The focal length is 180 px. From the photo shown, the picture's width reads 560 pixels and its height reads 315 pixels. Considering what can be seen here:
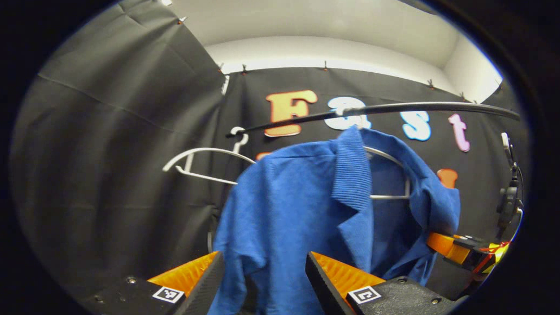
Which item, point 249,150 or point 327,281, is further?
point 249,150

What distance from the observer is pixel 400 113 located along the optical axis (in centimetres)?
74.2

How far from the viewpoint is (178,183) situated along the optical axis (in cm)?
68.1

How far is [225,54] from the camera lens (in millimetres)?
2322

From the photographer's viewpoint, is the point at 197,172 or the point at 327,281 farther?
the point at 197,172

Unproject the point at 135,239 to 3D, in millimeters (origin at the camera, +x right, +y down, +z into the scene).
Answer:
(-519, 326, 392)

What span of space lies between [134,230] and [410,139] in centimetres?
126.9

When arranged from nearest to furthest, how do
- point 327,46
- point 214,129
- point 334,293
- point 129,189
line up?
point 334,293 → point 129,189 → point 214,129 → point 327,46

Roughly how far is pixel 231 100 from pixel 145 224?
0.97m

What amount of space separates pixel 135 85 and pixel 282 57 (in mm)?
1988

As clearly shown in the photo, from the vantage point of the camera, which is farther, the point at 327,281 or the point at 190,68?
the point at 190,68

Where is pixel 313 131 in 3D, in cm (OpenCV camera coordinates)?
(16.5, -15.0, 84.3)

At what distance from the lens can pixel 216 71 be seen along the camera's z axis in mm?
1015

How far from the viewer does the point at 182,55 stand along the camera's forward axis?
2.141 feet

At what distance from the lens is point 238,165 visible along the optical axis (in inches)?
35.79

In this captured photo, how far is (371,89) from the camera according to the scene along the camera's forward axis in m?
0.87

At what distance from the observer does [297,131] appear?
0.85 meters

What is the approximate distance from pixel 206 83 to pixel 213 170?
60.8 cm

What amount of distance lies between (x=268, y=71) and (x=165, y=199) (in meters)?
1.12

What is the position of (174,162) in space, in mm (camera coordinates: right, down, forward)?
(-258, 8, 369)

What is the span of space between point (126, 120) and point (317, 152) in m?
0.61

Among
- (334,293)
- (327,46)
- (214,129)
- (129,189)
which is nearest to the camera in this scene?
(334,293)

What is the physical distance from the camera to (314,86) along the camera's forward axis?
0.96m
